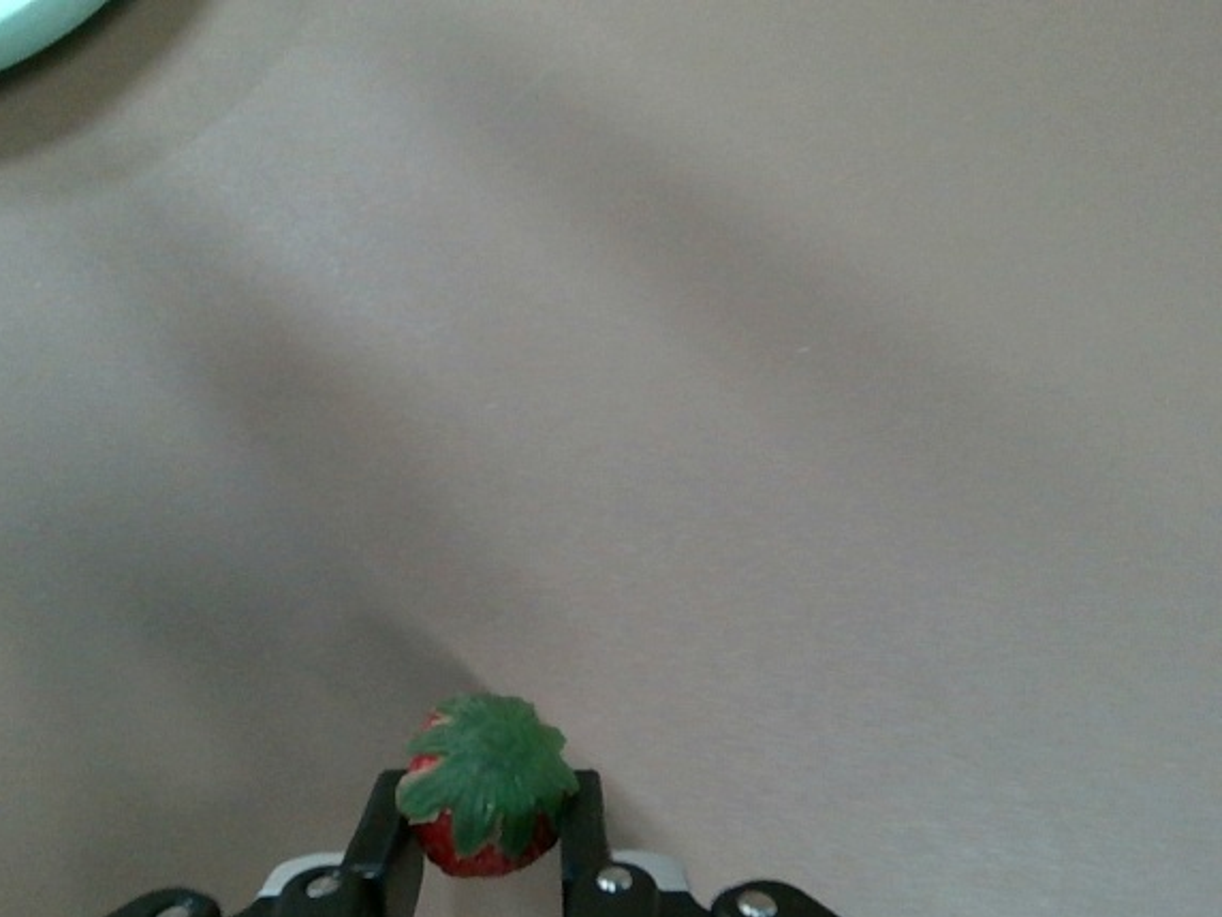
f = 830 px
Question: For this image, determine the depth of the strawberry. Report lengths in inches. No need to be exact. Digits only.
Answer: 5

